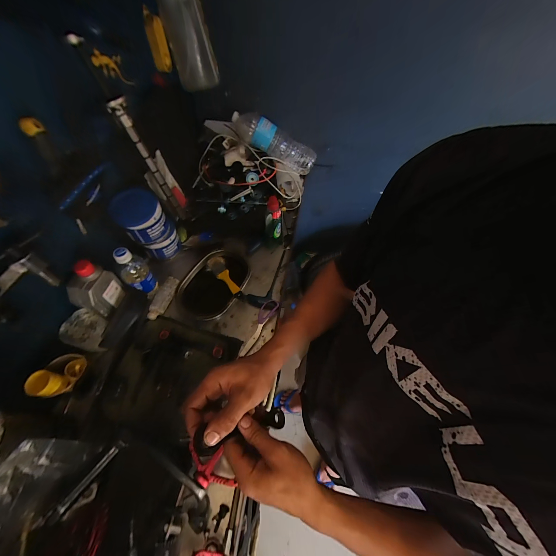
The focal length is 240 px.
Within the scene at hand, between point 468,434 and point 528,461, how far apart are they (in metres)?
0.034

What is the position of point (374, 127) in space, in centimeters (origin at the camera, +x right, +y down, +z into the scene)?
(31.2, -48.7, 77.6)

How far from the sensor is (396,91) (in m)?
0.678

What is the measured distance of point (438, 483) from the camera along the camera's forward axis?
0.204 metres

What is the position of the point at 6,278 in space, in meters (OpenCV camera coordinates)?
(-0.410, 0.001, 0.362)

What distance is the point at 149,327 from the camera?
0.579 metres

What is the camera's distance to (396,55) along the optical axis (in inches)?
21.86

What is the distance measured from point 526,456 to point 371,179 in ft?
3.455

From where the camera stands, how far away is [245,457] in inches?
11.49

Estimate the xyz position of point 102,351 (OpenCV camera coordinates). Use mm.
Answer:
(-392, 164, 534)

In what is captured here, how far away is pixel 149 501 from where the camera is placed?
1.291ft

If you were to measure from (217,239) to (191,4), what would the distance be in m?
0.489

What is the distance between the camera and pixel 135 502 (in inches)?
15.42

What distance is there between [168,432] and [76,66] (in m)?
0.648

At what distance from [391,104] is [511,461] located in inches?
34.30

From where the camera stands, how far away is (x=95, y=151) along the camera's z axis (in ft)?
1.547

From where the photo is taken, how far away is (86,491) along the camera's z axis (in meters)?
0.410

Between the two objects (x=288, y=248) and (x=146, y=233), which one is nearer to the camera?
(x=146, y=233)

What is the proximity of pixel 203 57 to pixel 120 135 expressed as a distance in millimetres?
259

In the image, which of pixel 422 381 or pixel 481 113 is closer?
pixel 422 381

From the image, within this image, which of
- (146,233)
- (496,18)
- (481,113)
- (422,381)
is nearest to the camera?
(422,381)

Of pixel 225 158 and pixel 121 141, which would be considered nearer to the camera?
pixel 121 141

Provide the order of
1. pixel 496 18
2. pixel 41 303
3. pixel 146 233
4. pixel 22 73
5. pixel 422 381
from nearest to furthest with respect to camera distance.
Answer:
pixel 422 381, pixel 22 73, pixel 41 303, pixel 146 233, pixel 496 18
